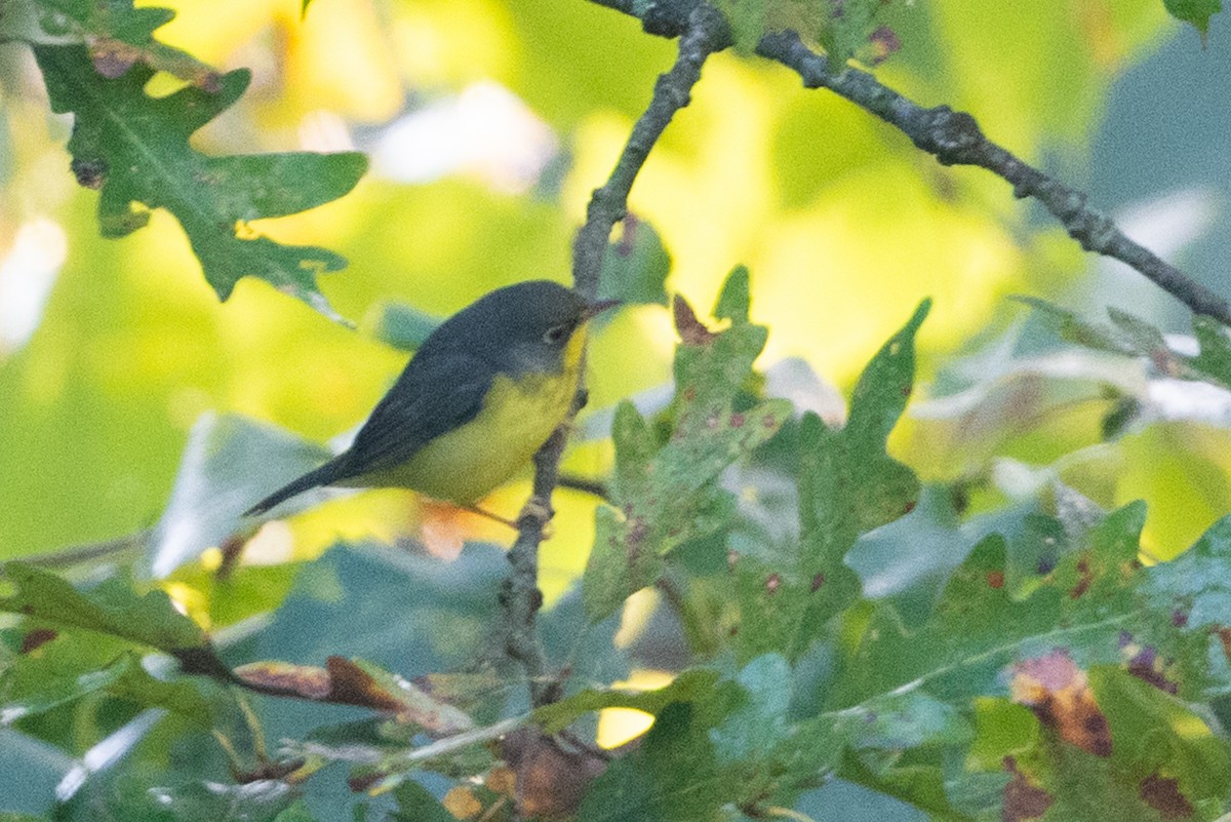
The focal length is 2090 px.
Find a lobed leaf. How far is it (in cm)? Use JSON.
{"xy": [831, 510], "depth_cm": 61.7}
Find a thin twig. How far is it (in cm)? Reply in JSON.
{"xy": [407, 755], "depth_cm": 54.5}
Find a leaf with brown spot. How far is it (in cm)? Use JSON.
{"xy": [681, 458], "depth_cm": 60.7}
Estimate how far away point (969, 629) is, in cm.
60.4
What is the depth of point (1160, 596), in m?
0.59
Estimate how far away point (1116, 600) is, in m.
0.60
